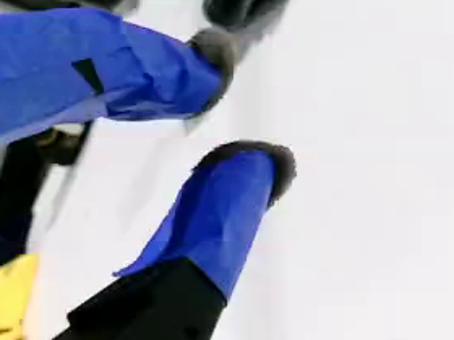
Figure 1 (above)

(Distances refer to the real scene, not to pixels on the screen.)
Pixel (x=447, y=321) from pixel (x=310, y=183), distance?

About 109 millimeters

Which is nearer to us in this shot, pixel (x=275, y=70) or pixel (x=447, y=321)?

Pixel (x=447, y=321)

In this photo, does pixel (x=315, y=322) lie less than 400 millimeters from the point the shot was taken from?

Yes

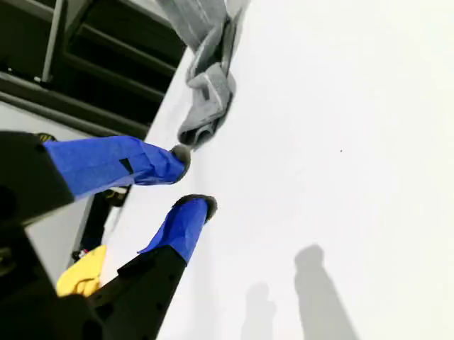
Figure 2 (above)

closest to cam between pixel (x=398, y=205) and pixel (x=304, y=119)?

Pixel (x=398, y=205)

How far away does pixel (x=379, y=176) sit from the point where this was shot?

About 149 millimeters

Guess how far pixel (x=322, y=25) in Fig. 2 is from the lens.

About 237 millimeters

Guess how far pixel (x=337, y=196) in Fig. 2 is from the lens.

About 169 millimeters

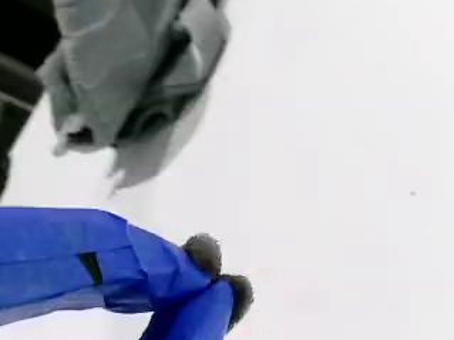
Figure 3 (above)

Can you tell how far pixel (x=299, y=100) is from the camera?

About 236 millimeters

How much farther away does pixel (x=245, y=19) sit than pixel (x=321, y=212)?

About 118 millimeters

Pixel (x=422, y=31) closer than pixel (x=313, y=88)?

Yes

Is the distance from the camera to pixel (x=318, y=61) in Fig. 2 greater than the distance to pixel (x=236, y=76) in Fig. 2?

No

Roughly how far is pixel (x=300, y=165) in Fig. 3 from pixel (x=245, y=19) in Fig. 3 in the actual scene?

About 122 millimeters

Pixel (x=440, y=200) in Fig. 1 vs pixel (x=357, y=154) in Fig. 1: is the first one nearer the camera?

Yes

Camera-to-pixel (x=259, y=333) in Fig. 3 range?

About 198 millimeters

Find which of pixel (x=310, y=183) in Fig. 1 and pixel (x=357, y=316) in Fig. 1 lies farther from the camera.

Pixel (x=310, y=183) in Fig. 1

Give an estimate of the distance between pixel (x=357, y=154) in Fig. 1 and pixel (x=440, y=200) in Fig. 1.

About 58 millimeters

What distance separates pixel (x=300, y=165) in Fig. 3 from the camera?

About 218 millimeters

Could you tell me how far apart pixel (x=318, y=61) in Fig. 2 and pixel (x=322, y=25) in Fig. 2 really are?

About 33 millimeters

